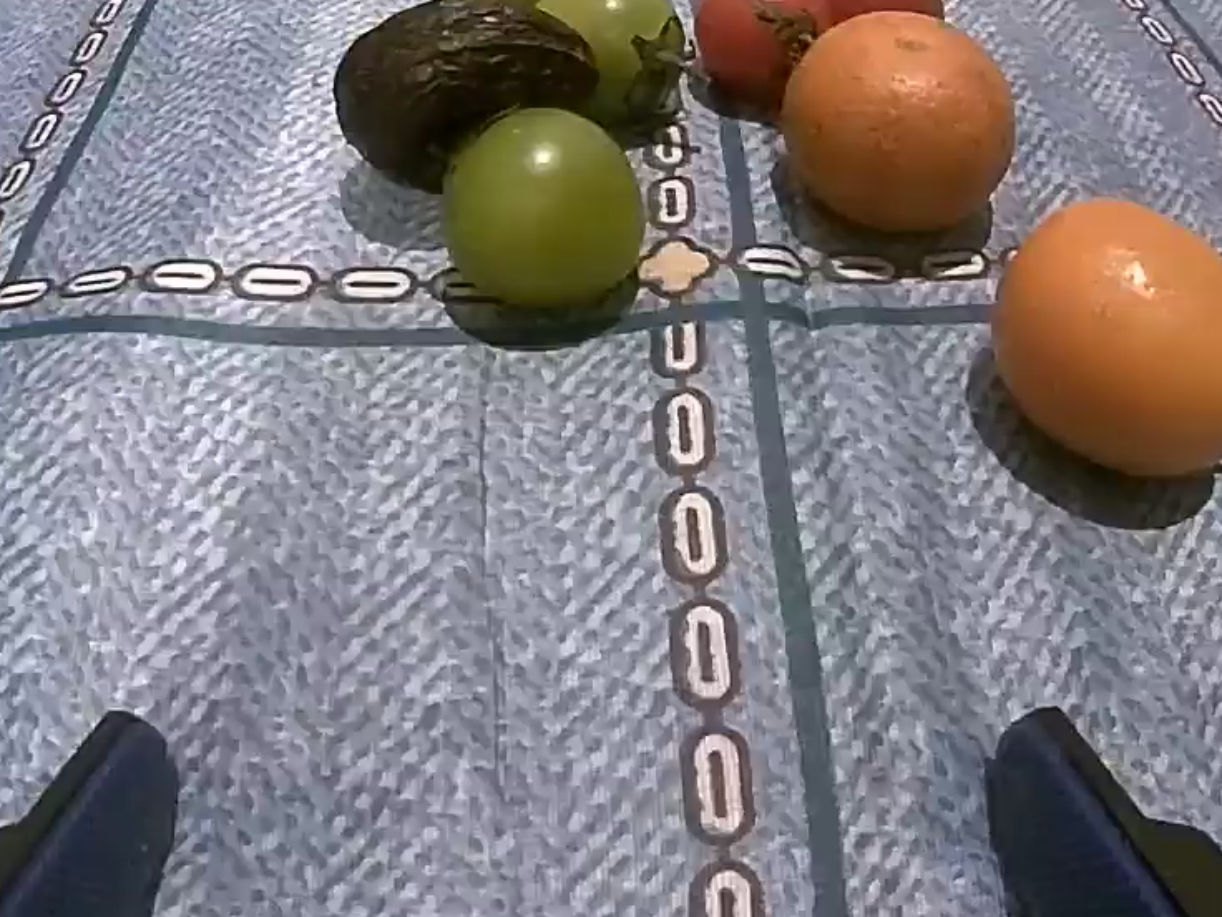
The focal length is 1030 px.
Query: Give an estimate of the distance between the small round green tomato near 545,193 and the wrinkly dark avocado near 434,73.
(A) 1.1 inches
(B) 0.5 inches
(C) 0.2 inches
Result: (A)
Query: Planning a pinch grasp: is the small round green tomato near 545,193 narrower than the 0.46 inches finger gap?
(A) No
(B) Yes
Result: (A)
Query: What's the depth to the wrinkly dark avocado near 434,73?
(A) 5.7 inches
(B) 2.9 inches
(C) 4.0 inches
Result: (A)
